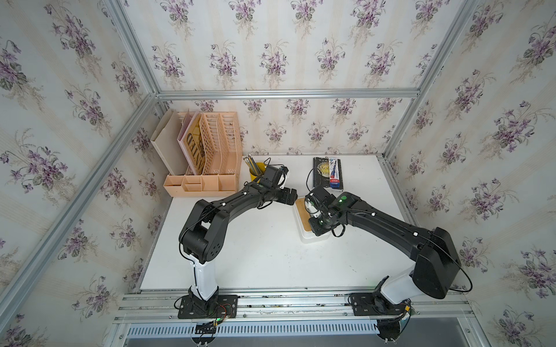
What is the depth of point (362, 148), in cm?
125.6
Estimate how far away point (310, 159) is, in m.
1.222
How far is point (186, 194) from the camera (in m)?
1.020
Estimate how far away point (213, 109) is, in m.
1.056
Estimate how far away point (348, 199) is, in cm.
59.1
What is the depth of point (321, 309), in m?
0.742
